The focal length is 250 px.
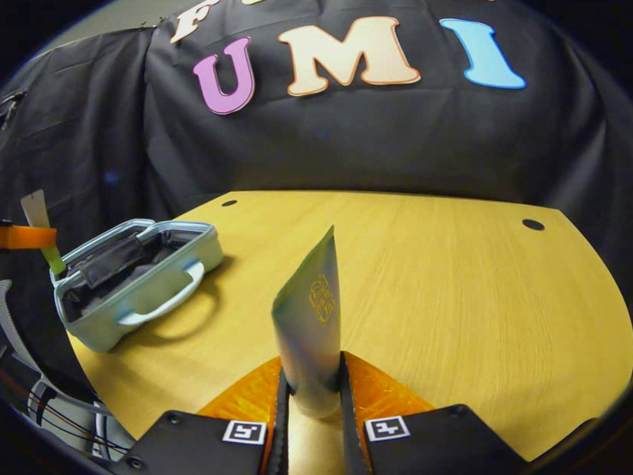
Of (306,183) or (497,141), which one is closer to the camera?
(497,141)

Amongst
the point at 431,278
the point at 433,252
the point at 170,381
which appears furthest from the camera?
the point at 433,252

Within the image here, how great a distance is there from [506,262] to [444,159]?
366mm

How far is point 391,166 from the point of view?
622 millimetres

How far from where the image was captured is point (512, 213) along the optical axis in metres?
0.468

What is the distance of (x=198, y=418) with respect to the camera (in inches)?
2.30

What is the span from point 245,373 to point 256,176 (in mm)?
707

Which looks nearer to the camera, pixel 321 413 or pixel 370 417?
pixel 370 417

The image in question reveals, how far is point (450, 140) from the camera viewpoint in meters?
0.520

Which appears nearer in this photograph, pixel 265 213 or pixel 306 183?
pixel 265 213

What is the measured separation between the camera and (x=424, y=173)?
1.959 feet

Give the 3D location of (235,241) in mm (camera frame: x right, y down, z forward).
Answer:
(-176, 8, 512)

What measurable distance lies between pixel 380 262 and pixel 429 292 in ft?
0.331

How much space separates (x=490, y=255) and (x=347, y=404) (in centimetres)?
38.8

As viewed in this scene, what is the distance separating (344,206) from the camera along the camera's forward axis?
0.616 m

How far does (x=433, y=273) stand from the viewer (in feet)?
1.077

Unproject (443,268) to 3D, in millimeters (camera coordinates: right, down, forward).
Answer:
(193, 51, 336)

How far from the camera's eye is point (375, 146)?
610 mm

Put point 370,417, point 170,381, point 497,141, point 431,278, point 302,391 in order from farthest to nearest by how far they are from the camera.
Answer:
point 497,141 → point 431,278 → point 170,381 → point 302,391 → point 370,417

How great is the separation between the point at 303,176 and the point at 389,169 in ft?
0.854

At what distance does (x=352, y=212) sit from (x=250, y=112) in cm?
48.9

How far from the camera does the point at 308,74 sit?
54.9cm

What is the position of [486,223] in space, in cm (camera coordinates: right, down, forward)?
(37.0, -3.9, 44.2)
